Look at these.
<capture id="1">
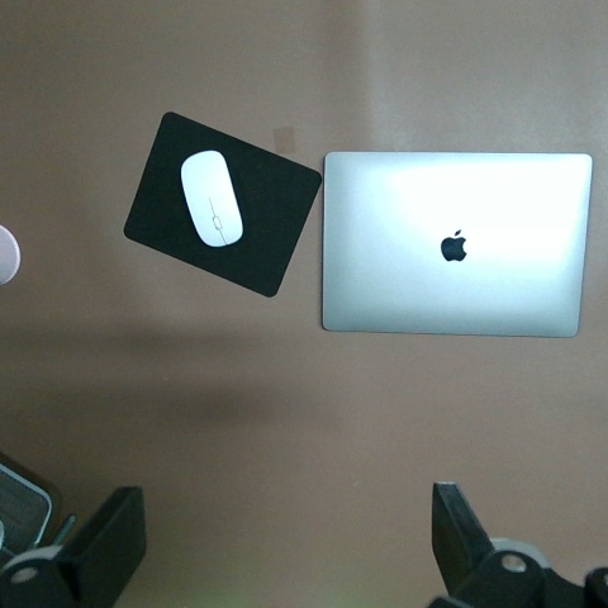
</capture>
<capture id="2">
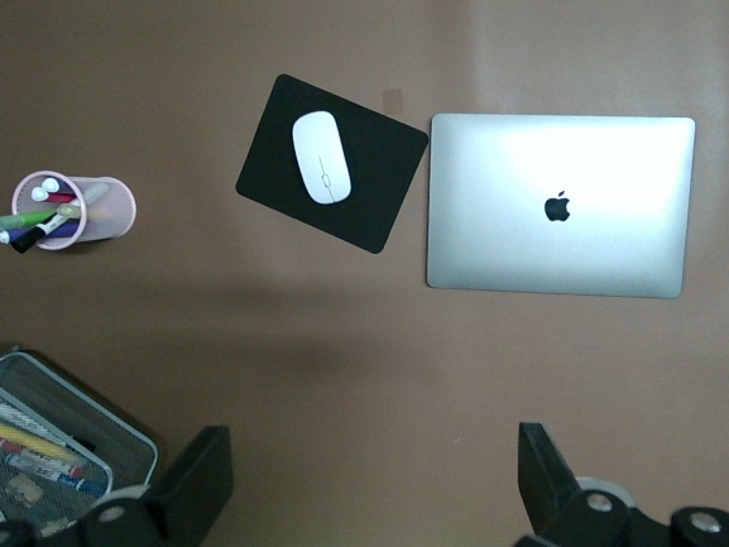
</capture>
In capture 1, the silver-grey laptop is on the right.
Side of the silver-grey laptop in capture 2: right.
